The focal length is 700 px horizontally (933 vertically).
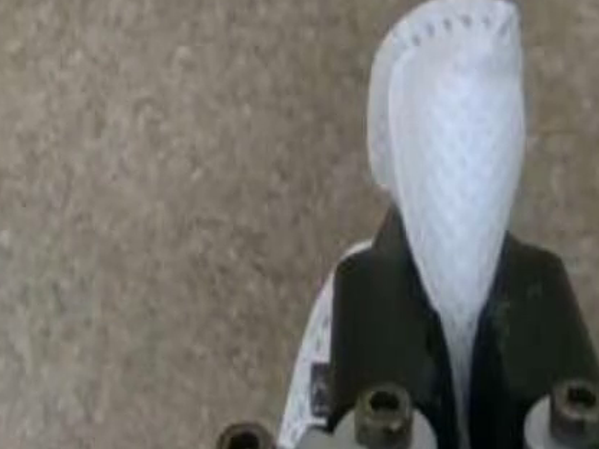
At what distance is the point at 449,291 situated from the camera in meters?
0.114

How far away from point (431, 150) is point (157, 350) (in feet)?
0.334

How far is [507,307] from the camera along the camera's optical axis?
0.110 metres

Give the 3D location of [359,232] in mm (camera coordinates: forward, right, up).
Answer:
(172, 15, -1)

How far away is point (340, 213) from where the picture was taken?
172 mm

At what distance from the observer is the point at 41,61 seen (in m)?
0.174

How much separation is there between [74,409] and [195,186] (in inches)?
2.39

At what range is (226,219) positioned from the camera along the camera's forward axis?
177 millimetres

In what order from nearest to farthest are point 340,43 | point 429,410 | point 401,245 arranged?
point 429,410
point 401,245
point 340,43

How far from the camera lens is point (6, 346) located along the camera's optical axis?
196mm

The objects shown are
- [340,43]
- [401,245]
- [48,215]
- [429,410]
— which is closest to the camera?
[429,410]

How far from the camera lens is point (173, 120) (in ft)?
0.567

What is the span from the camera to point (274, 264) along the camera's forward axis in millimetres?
178

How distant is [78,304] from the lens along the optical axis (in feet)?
0.620

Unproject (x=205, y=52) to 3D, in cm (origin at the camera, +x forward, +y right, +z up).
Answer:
(16.8, -2.1, 3.0)

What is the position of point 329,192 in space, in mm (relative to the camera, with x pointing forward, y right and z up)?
(171, 8, 6)

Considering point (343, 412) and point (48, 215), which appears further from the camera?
point (48, 215)

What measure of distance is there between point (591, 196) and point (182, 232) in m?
0.100

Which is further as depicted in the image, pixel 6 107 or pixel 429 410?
pixel 6 107

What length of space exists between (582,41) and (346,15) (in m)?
0.053

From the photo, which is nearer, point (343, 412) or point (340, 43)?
point (343, 412)

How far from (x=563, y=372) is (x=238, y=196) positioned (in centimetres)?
9.5
